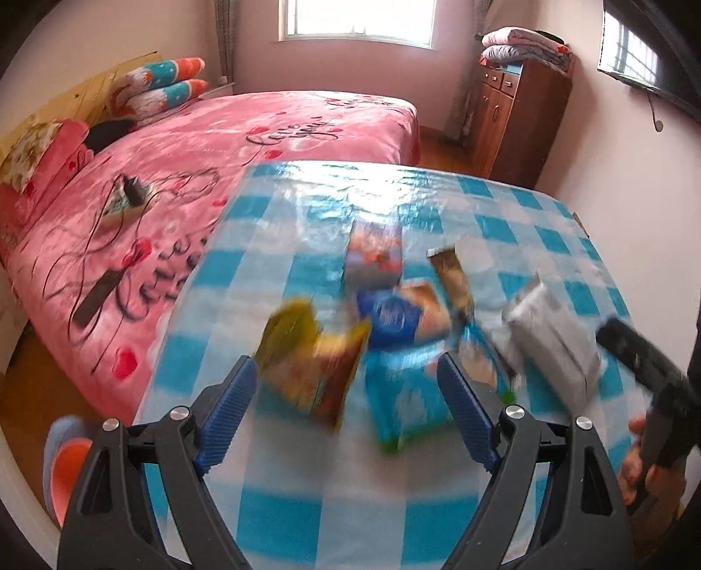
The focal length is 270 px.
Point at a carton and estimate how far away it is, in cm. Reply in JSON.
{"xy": [375, 257], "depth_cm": 24.4}
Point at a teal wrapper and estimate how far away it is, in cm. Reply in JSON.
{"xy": [403, 407], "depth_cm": 16.0}
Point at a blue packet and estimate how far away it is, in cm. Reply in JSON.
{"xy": [394, 317], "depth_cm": 21.6}
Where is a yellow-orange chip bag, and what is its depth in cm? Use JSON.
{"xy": [313, 372], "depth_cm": 16.7}
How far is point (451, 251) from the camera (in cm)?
25.0
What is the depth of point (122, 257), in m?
0.413
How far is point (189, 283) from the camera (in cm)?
25.8
